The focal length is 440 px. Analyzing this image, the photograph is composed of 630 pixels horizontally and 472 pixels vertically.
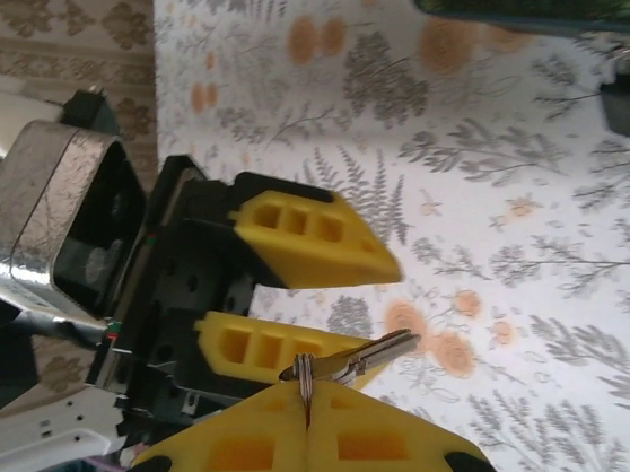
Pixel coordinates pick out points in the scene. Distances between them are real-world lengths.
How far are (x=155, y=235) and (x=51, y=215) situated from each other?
0.06 meters

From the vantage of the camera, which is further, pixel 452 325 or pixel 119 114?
pixel 119 114

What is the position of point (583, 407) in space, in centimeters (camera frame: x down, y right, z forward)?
(8.9, 14.0, 23.3)

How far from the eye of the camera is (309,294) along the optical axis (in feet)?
1.34

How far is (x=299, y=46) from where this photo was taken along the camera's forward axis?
377 millimetres

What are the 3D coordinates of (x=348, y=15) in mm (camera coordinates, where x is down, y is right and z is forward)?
(-165, 25, 328)

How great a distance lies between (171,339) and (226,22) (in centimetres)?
41.8

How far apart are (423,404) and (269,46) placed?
336 millimetres

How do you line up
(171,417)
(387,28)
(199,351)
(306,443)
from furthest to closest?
1. (387,28)
2. (171,417)
3. (199,351)
4. (306,443)

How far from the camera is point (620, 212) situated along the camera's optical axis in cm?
20.9

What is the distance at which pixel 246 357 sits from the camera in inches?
5.60

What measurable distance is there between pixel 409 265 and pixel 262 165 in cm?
20.1

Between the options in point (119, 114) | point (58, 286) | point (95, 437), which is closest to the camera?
point (58, 286)

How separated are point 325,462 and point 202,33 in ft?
1.78

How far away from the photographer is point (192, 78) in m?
0.55

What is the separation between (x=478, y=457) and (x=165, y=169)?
6.14 inches

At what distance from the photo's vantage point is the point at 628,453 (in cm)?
22.0

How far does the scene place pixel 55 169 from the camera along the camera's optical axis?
101 millimetres

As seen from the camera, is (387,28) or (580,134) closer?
(580,134)

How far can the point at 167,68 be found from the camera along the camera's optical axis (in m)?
0.61

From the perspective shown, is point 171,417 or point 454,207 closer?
point 171,417

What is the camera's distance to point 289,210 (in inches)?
6.48

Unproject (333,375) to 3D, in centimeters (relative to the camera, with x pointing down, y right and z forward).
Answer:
(4.0, 0.5, 12.7)
